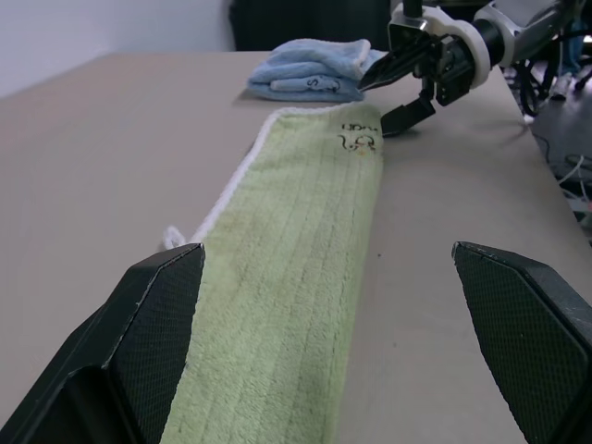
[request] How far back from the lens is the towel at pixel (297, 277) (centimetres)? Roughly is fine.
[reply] Approximately 22cm
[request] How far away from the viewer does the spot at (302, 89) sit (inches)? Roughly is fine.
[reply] Approximately 18in
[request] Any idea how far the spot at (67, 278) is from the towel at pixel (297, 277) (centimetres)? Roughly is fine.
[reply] Approximately 15cm
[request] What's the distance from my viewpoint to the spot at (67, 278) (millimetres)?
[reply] Approximately 236mm
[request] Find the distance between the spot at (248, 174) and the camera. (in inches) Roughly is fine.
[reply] Approximately 12in
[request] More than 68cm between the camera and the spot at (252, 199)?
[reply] No
